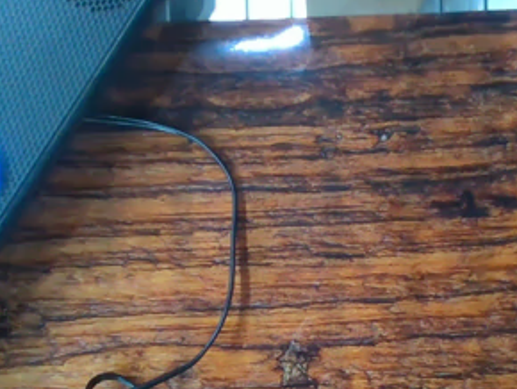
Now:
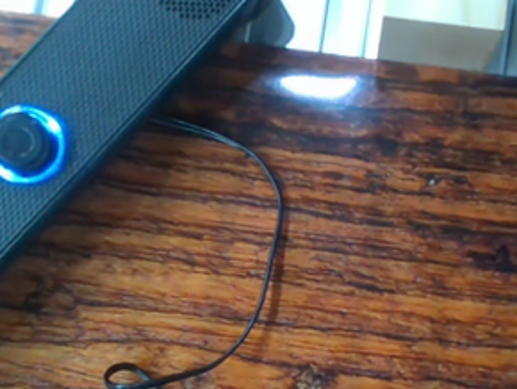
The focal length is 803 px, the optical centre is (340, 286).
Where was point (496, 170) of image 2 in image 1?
[447, 114]
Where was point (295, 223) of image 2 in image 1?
[251, 203]
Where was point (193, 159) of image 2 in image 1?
[135, 154]
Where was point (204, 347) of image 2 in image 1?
[182, 343]
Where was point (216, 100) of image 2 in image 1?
[148, 88]
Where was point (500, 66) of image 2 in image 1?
[435, 3]
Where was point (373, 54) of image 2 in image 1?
[302, 12]
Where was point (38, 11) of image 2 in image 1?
out of view
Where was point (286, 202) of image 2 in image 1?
[238, 183]
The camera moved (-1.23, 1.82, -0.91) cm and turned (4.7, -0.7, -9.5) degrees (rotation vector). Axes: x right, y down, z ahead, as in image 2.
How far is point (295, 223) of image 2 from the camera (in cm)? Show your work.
Match in image 1: (251, 203)
Lens distortion: small
With the camera's turn undone = (251, 203) rotated by (-4.7, 0.7, 9.5) degrees = (271, 256)
Parallax in y = 256 − 223 = 33 px
Pixels from centre = 256 − 286 = -30 px
Depth = (focal length × move down − pixels from centre × move ahead) / parallax = (803 × 1.82 − (-30) × (-0.91)) / 33 = (1461.46 − 27.3) / 33 = 1434.16 / 33 = 43.5 cm
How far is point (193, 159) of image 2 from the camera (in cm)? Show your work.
Match in image 1: (135, 154)
Lens distortion: small
With the camera's turn undone = (135, 154) rotated by (-4.7, 0.7, 9.5) degrees = (167, 190)
Parallax in y = 190 − 159 = 31 px
Pixels from centre = 190 − 286 = -96 px
Depth = (focal length × move down − pixels from centre × move ahead) / parallax = (803 × 1.82 − (-96) × (-0.91)) / 31 = (1461.46 − 87.36) / 31 = 1374.1 / 31 = 44.3 cm
